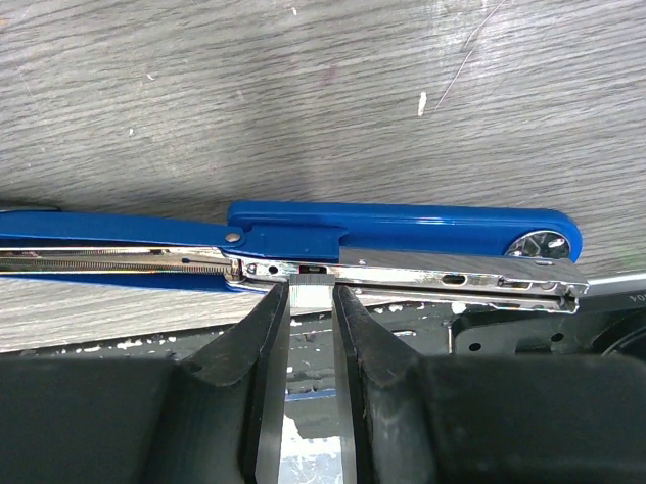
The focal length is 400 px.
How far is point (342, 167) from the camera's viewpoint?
162mm

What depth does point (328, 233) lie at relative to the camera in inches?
6.41

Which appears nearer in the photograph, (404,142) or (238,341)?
(238,341)

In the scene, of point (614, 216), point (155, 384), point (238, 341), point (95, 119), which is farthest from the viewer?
point (614, 216)

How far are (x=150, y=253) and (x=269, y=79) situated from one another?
8.3 centimetres

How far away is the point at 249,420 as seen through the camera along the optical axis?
2.44 inches

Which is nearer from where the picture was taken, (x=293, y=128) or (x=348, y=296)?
(x=348, y=296)

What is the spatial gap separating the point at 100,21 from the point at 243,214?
8.2 centimetres

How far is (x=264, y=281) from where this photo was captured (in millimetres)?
162

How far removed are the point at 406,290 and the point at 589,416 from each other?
0.423 feet

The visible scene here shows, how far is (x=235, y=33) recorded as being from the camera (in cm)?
13.5

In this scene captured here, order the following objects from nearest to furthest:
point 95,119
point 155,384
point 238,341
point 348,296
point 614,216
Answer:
point 155,384
point 238,341
point 348,296
point 95,119
point 614,216

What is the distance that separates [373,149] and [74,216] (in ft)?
0.406

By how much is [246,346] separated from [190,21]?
111mm

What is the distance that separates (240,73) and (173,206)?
0.065 meters

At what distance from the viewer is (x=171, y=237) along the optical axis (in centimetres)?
15.5

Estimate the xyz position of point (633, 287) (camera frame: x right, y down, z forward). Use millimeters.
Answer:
(150, 22, 194)

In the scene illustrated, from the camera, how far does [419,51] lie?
0.452 ft

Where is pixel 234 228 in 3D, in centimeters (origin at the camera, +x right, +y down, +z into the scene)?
(-3.5, -0.5, 16.0)

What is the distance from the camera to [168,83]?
14.4 cm

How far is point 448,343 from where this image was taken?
21.8 centimetres

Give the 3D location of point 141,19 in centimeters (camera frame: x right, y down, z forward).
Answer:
(-6.1, -7.4, 13.3)

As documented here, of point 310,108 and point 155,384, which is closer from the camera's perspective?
point 155,384
